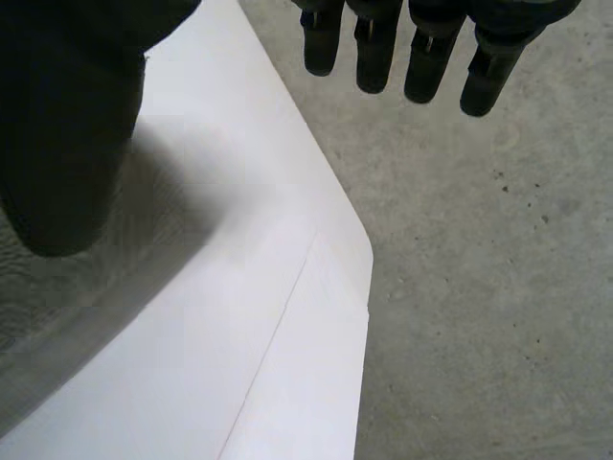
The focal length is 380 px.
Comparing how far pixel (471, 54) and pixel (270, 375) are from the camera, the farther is pixel (471, 54).
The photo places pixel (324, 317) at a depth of 34.8 cm.
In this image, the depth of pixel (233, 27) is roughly 44.2 cm.
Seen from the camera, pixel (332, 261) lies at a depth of 42.3 cm.
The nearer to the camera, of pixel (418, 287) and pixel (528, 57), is pixel (528, 57).
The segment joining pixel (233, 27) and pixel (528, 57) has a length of 35.9 cm.
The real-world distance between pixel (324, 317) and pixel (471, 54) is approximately 37.5 cm.
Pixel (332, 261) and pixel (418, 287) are 27.1 cm apart.
